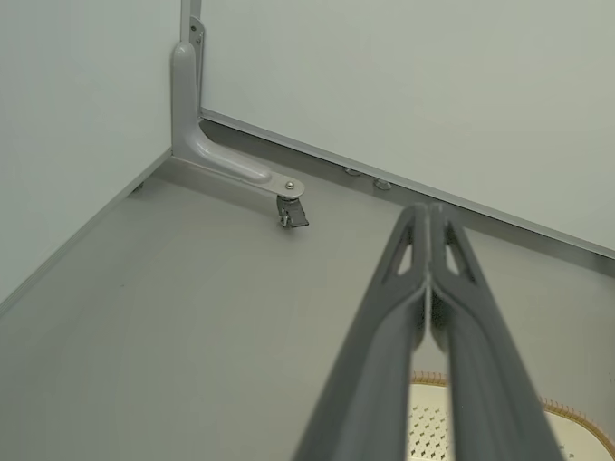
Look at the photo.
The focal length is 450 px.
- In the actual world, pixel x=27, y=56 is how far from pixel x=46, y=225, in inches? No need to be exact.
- approx 8 inches
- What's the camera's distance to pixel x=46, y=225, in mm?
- Close to 543 millimetres.
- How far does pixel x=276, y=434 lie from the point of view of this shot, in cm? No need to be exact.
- It's 55 centimetres away.
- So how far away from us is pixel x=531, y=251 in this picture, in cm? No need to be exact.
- Maybe 85 centimetres.
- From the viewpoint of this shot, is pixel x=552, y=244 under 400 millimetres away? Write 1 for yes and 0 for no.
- 0
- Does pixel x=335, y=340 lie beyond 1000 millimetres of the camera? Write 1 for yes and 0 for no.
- 0
